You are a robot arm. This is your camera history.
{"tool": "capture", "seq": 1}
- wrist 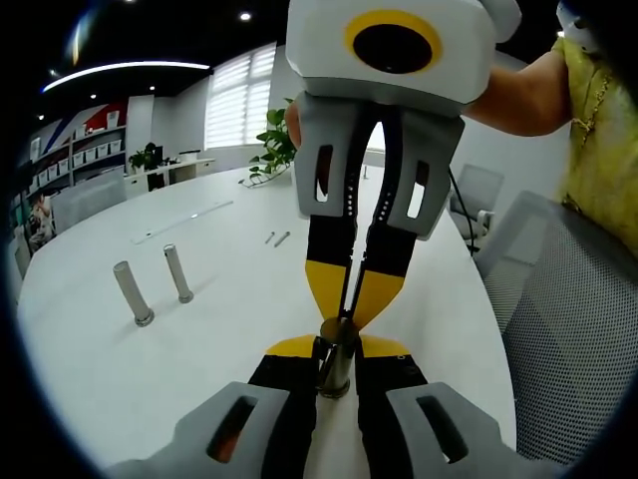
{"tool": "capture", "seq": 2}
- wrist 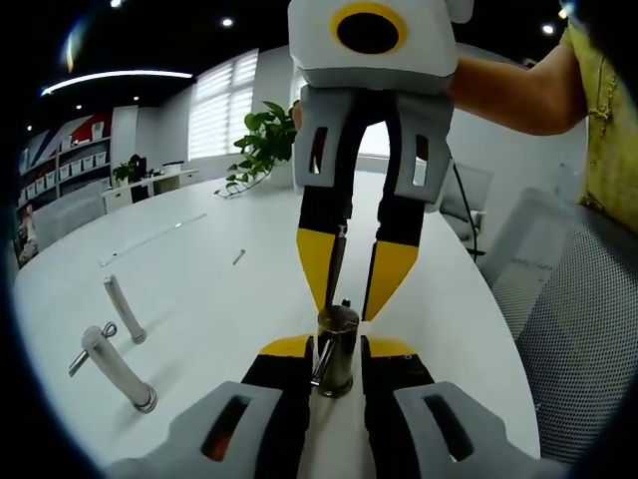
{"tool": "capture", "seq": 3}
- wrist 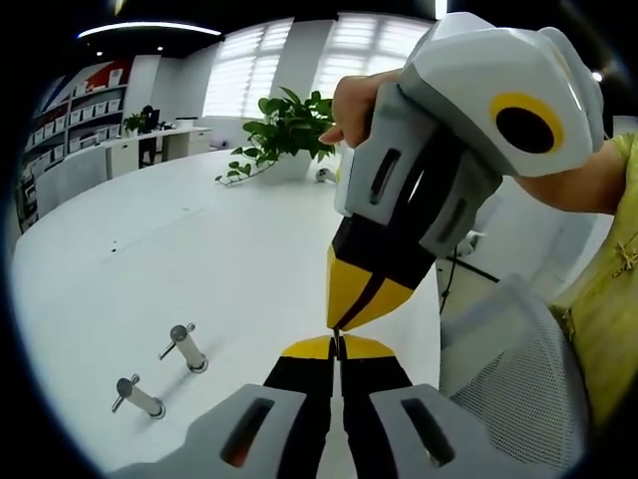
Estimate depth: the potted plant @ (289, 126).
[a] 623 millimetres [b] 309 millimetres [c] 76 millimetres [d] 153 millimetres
a
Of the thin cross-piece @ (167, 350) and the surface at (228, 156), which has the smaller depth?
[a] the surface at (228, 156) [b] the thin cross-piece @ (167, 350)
b
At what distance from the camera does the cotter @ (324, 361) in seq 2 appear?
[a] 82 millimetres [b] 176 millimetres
a
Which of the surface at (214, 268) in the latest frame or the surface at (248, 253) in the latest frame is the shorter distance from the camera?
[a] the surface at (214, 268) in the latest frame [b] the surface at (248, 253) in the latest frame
a
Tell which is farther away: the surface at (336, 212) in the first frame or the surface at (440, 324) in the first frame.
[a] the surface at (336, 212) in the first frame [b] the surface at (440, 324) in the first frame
b
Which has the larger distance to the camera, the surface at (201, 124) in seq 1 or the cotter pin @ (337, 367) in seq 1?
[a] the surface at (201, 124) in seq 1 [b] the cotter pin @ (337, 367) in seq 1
a
